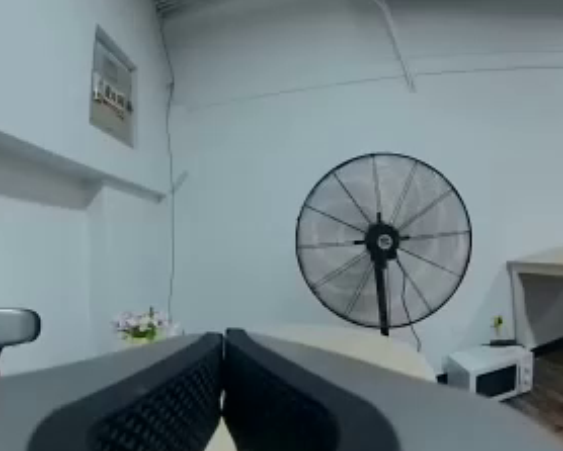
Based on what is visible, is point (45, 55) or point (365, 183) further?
point (365, 183)

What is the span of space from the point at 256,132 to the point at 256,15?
3.383ft

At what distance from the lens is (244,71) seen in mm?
2109

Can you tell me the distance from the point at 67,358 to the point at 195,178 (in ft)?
4.558

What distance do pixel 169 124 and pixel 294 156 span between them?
3.170ft

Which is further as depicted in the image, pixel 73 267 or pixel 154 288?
pixel 154 288

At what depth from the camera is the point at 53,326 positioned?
1012 millimetres

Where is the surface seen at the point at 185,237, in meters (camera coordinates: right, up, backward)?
(-0.661, -0.093, -2.057)

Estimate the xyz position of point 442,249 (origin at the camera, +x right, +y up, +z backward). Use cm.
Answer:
(73.5, -12.0, -136.6)

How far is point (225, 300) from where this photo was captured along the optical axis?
6.665 ft

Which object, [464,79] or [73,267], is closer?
[73,267]

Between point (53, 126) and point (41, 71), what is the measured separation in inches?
8.56

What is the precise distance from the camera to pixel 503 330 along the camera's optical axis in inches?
77.08

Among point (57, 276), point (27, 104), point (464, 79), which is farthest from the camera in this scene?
point (464, 79)

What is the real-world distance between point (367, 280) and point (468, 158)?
4.346 ft

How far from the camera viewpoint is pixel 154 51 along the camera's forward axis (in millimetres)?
1898

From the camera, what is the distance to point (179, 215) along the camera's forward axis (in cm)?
206.6

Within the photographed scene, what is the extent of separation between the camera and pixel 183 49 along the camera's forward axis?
211.8 cm

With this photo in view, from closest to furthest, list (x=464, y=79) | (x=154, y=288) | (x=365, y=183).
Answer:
(x=365, y=183) → (x=154, y=288) → (x=464, y=79)

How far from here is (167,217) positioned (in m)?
2.039

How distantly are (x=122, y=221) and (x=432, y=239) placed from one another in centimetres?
151.9

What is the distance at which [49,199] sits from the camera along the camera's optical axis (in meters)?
1.047

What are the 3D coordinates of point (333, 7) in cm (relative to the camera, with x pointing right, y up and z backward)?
(47.1, 173.4, -212.1)
